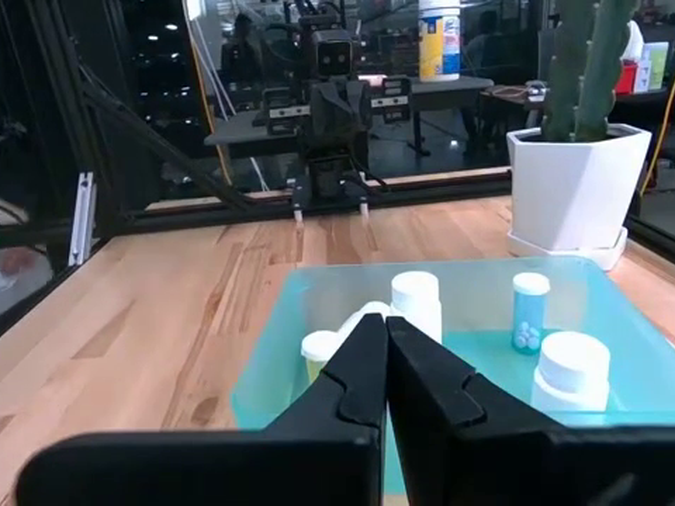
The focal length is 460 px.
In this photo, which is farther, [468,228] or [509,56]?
[509,56]

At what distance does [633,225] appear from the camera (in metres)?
0.564

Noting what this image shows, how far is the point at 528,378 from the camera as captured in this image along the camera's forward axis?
1.130 feet

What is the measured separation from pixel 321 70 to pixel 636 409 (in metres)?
0.474

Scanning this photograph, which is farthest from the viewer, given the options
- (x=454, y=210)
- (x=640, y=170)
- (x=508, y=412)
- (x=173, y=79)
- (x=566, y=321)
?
(x=173, y=79)

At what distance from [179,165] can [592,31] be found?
1.987 ft

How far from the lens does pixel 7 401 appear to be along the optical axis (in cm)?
37.8

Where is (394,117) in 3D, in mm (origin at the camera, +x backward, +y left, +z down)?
(-583, -74, -175)

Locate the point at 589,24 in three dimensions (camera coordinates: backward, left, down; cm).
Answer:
(-41.7, -23.7, -21.4)

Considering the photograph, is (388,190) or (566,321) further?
(388,190)

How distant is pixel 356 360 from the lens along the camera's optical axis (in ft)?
0.258

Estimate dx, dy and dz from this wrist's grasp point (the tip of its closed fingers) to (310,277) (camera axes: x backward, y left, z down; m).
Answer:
(-0.290, 0.036, 0.003)

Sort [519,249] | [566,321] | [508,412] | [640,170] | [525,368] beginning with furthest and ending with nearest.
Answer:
1. [519,249]
2. [640,170]
3. [566,321]
4. [525,368]
5. [508,412]

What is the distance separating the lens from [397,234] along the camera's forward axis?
65.2 centimetres

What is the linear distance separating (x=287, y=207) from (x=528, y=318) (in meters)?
0.489

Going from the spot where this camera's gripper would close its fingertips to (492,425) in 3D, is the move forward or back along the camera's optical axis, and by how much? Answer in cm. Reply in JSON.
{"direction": "back", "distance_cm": 5.2}

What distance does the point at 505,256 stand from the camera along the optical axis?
0.554m

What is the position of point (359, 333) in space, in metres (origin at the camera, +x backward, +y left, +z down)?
(-0.093, -0.005, 0.017)

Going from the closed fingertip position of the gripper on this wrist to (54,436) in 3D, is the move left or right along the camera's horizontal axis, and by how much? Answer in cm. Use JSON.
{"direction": "left", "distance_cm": 22.1}

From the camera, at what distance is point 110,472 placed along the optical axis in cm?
3.5

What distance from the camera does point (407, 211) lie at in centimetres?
74.3

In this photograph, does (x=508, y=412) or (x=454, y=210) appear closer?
(x=508, y=412)

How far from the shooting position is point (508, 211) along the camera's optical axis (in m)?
0.699

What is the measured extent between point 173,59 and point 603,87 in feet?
10.990

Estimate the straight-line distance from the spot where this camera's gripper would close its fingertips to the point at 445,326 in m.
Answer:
0.326

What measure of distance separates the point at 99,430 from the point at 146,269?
0.316 metres
